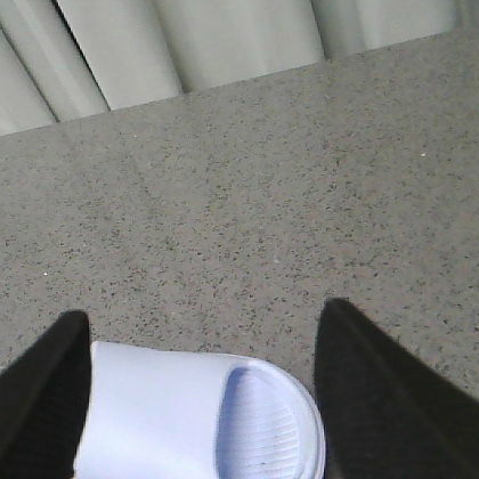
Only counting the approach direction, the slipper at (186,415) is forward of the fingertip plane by 12.4 centimeters.
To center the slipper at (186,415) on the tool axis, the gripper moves 0.8 centimeters left and 13.1 centimeters down.
